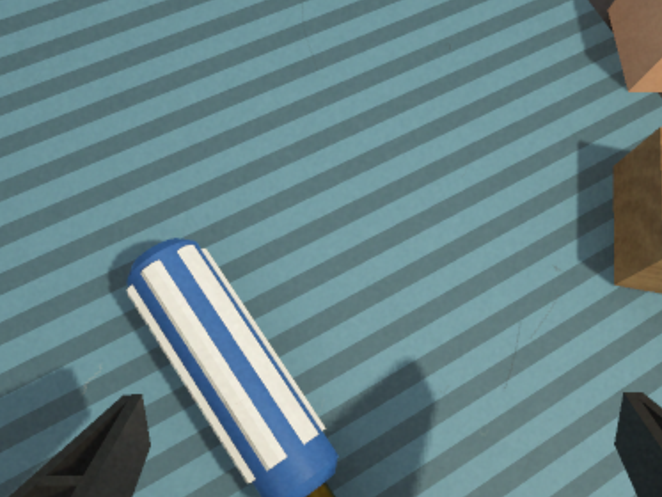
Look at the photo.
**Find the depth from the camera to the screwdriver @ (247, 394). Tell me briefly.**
Somewhere near 16.4 centimetres.

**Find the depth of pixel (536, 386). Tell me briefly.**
Somewhere near 19.7 centimetres.

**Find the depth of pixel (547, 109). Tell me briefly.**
Somewhere near 22.9 centimetres.

